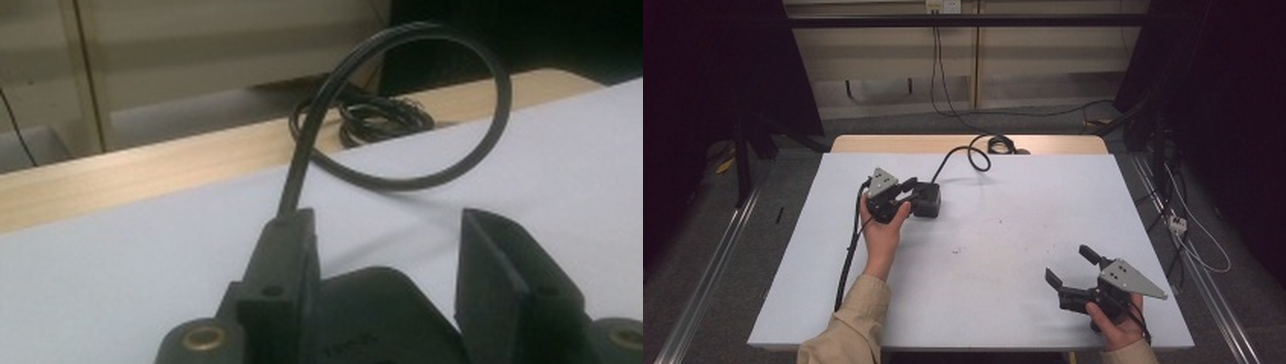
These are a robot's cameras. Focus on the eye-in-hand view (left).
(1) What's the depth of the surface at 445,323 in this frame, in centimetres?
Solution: 14.1
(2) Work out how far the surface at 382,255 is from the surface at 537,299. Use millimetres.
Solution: 184
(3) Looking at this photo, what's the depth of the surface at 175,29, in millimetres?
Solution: 1405
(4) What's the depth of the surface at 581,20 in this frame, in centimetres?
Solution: 107.4
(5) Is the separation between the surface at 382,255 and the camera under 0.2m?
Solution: no
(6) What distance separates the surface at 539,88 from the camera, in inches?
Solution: 21.1
